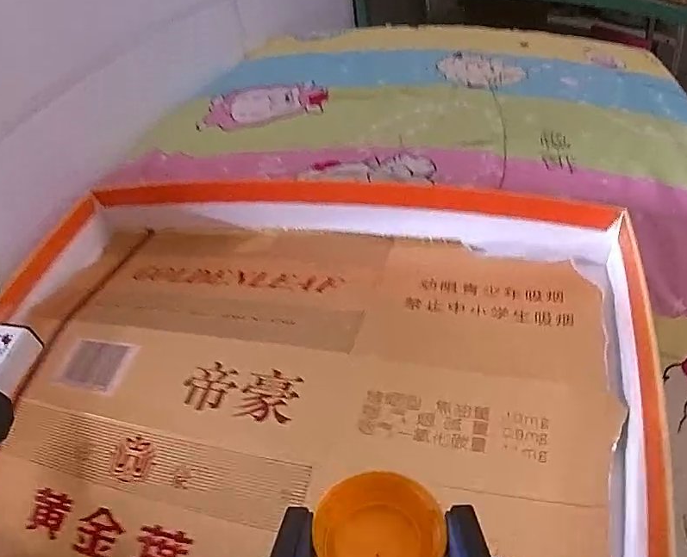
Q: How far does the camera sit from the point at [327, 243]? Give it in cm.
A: ~27.2 cm
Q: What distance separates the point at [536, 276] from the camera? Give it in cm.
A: ~23.5 cm
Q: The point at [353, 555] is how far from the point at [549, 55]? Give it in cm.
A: ~55.9 cm
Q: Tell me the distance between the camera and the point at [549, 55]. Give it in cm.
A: ~51.4 cm
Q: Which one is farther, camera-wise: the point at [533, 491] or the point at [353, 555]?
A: The point at [533, 491]
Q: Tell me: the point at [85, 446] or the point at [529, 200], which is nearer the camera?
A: The point at [85, 446]
